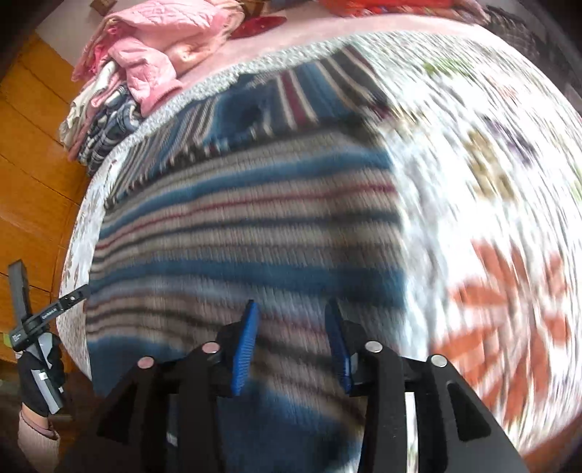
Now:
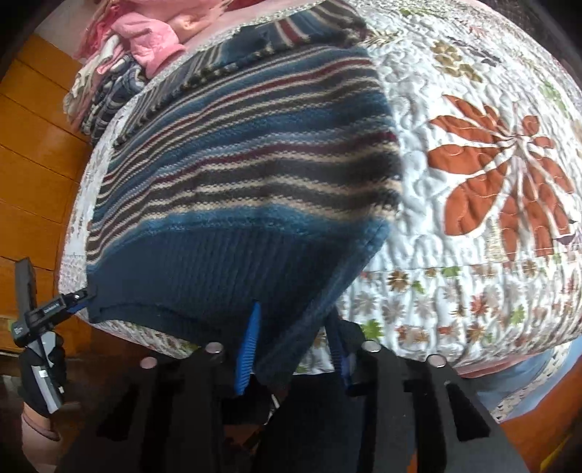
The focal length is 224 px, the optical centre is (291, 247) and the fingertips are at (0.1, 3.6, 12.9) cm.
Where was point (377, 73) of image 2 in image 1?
[399, 207]
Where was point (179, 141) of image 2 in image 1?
[167, 246]
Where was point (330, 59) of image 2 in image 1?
[341, 168]
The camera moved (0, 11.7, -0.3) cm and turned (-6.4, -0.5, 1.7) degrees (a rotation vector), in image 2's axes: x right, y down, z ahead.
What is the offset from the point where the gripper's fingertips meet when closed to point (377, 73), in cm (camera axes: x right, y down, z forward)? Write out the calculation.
In image 1: (399, 207)
Lens distortion: too large to triangulate
Depth ≈ 15.0 cm
Right of the camera ≈ 8.1 cm
Down from the camera ≈ -16.4 cm
Offset = (right, down, depth) − fingertips = (8.1, -16.4, 15.0) − (0.1, 3.6, 12.9) = (8.0, -20.0, 2.1) cm
Would closing now pinch that exact spot? no
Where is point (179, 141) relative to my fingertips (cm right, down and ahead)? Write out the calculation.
In image 1: (167, 246)
Lens distortion: too large to triangulate
Depth ≈ 24.2 cm
Right of the camera ≈ -14.6 cm
Down from the camera ≈ -13.9 cm
Offset = (right, down, depth) − fingertips = (-14.6, -13.9, 24.2) − (0.1, 3.6, 12.9) = (-14.7, -17.5, 11.3) cm
Would closing now pinch that exact spot? no
